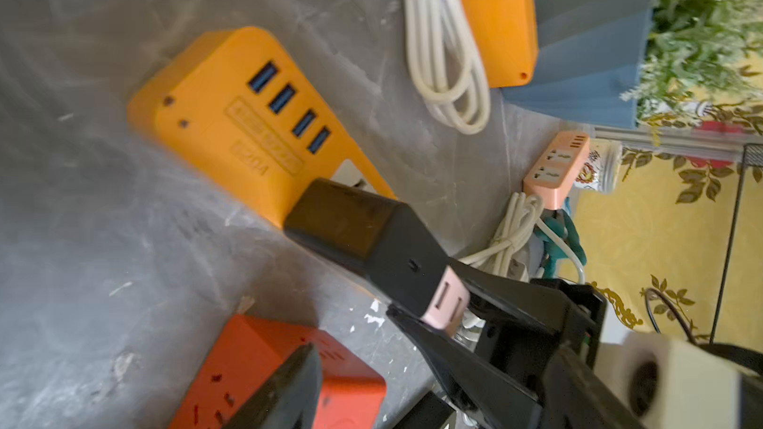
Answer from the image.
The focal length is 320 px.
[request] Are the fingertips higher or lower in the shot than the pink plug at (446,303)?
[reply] lower
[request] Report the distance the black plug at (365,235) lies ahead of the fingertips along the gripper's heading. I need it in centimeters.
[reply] 2.9 cm
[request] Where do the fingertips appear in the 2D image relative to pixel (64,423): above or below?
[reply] above
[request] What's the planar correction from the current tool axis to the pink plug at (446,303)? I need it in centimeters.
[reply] 0.8 cm to the right / 2.6 cm down
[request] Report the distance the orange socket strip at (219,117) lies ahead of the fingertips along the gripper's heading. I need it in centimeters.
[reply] 3.9 cm
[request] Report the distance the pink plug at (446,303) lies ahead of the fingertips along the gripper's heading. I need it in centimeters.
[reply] 4.7 cm
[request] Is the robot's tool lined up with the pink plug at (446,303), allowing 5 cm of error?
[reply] yes
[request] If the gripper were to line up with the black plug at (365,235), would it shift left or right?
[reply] left
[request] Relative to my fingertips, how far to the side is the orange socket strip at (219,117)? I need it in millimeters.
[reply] 68 mm to the left
